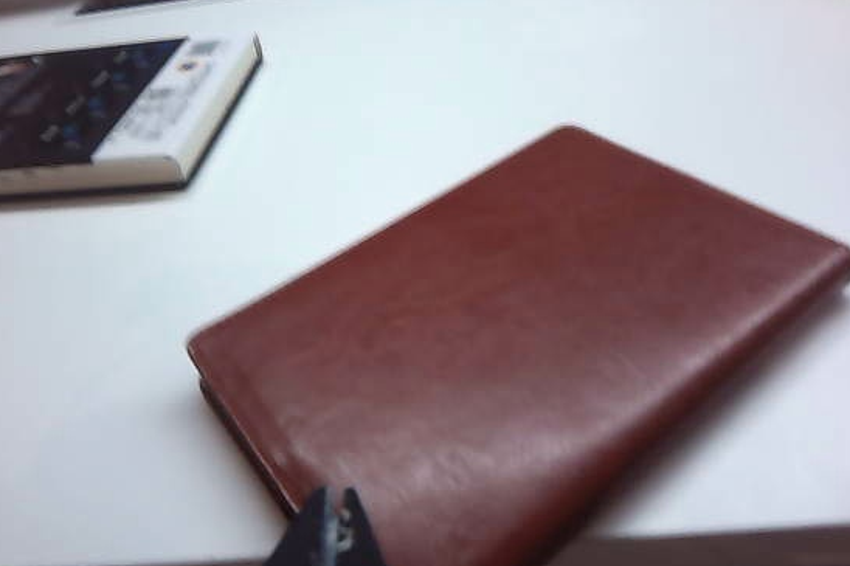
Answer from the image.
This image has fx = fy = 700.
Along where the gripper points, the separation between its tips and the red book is 12.8 centimeters.
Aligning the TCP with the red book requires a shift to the right.
